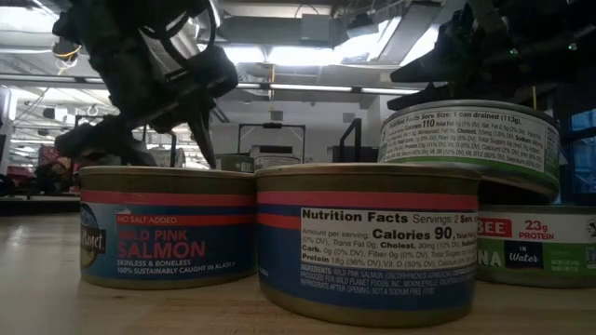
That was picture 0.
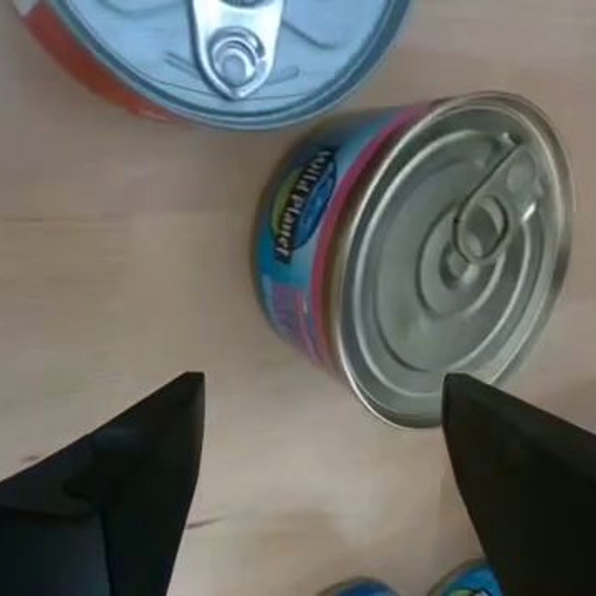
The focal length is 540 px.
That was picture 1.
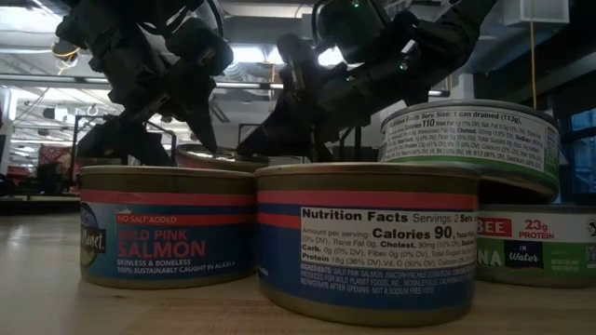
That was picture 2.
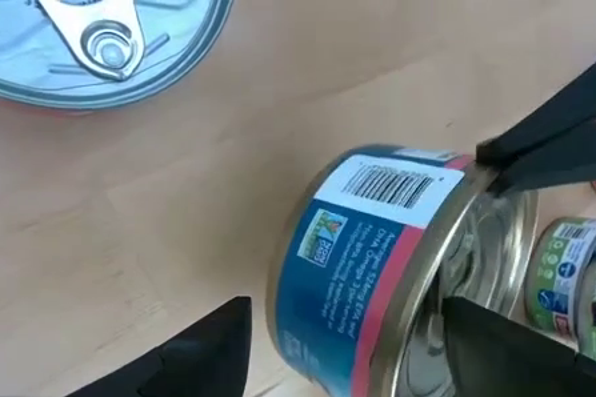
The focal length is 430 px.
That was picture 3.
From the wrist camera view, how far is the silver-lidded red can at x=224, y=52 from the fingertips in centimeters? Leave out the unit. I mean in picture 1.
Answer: 6.8
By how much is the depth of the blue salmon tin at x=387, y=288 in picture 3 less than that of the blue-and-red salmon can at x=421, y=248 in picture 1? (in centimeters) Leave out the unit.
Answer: 2.6
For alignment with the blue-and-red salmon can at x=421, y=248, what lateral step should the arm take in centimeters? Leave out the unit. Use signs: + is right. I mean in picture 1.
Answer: +2.5
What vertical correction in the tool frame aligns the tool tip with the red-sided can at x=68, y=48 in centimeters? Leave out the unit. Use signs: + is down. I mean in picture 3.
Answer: -6.4
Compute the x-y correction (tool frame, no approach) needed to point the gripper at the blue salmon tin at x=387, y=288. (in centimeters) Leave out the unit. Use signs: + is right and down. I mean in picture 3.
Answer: +0.9, -1.5
